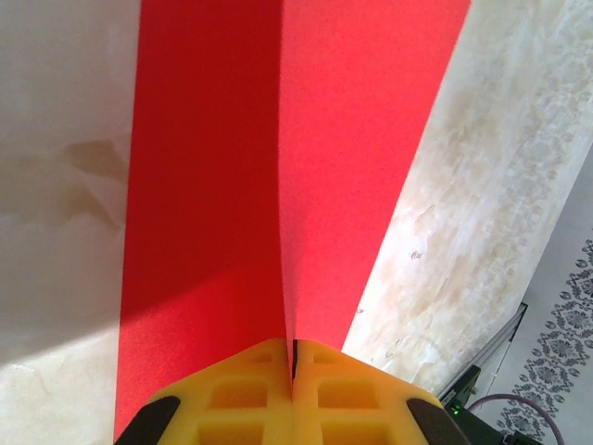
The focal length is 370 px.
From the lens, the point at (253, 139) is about 3.8 in away.
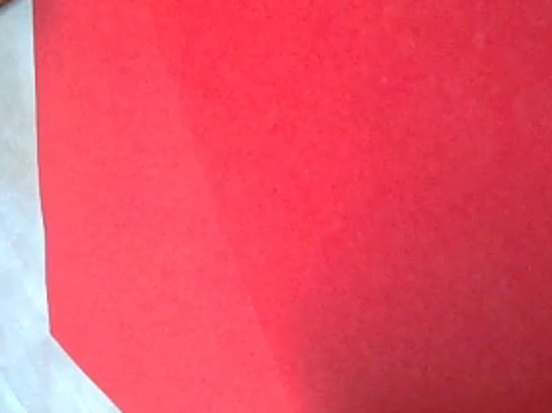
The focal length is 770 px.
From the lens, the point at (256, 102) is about 3.2 in away.
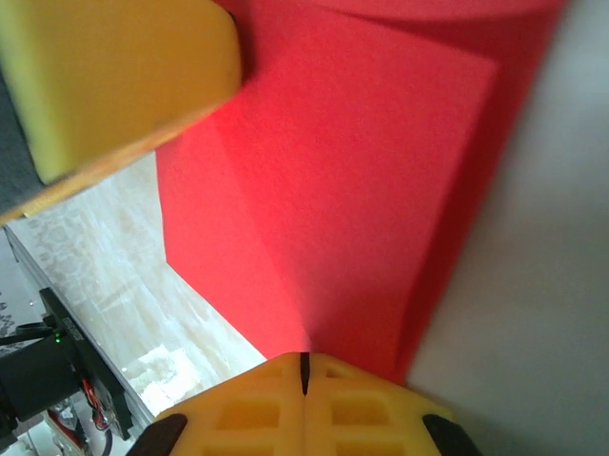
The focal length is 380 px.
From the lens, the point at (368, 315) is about 3.0 in away.
